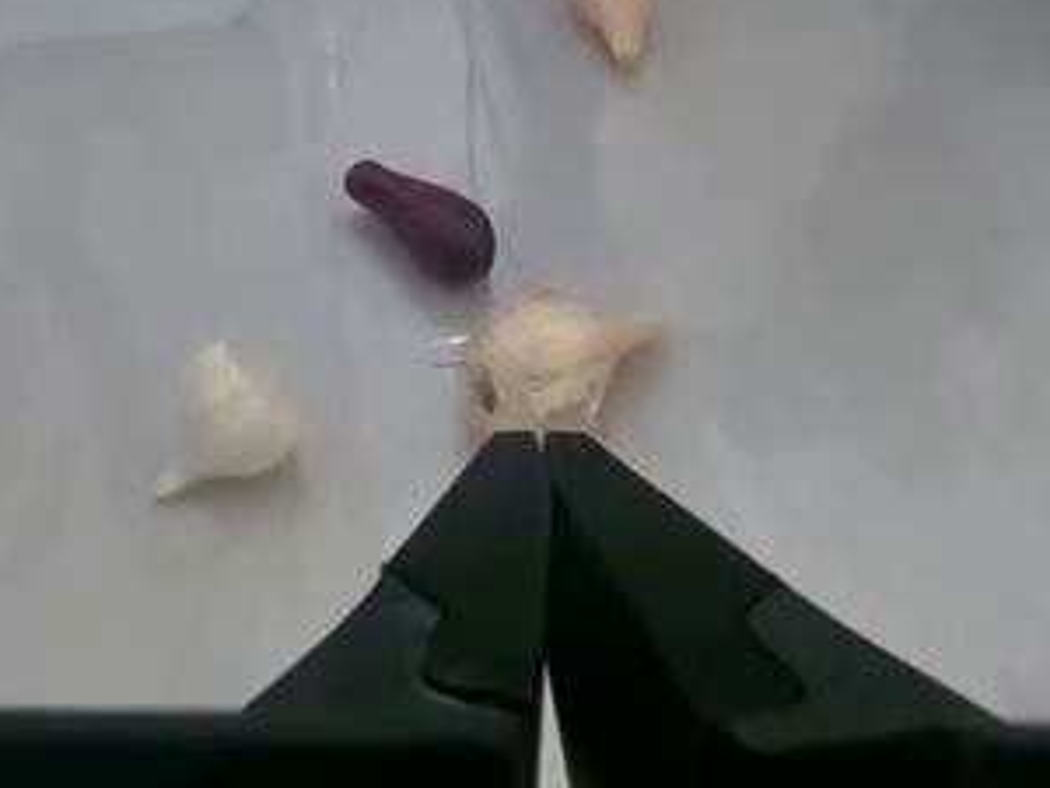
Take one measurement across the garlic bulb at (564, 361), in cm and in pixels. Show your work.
Physical span ≈ 4.1 cm
Endpoints: (463, 358), (620, 364)
Span in pixels = √((620 - 463)² + (364 - 358)²) = 157 px
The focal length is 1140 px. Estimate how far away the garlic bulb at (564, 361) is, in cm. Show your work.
Depth = focal length · physical span / span in pixels = 1140 · 4.1 / 157 = 29.8 cm
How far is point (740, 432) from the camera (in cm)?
31.1
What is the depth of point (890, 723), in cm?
5.5
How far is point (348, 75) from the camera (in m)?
0.434
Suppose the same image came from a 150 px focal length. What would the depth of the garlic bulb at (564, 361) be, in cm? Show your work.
Depth = focal length · physical span / span in pixels = 150 · 4.1 / 157 = 3.9 cm
